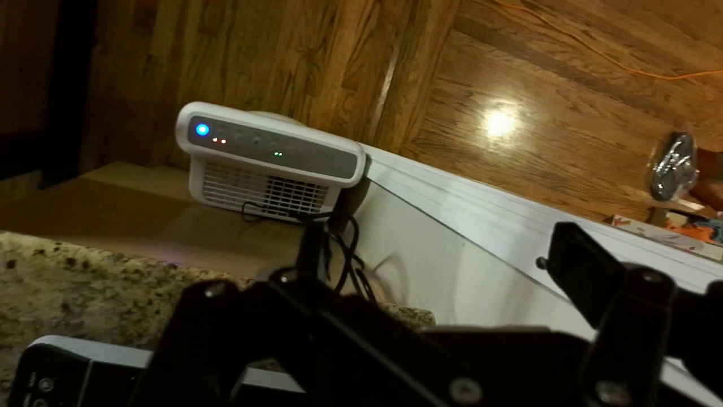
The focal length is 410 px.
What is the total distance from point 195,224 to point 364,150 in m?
0.416

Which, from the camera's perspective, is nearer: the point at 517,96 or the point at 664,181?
the point at 517,96

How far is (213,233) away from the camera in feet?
2.747

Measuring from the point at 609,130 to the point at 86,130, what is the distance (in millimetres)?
1956

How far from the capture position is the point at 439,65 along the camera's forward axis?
151.0cm

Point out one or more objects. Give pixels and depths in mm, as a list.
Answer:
- white appliance (271,149): 938 mm

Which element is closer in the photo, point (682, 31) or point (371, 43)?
point (371, 43)

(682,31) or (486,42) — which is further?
(682,31)

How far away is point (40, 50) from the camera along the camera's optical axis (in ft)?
4.058

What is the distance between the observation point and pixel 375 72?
145.4 cm

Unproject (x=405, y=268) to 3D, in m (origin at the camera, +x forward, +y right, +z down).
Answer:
(0.726, 0.073, 0.112)

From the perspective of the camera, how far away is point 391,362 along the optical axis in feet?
0.253

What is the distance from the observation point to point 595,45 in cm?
165.3

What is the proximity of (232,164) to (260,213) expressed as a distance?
14.0cm

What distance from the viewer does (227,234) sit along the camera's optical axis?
86.0 centimetres

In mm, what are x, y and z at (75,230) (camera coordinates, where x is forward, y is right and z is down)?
(695, -483, 43)

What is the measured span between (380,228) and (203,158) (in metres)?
0.437

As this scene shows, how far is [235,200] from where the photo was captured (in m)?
1.001
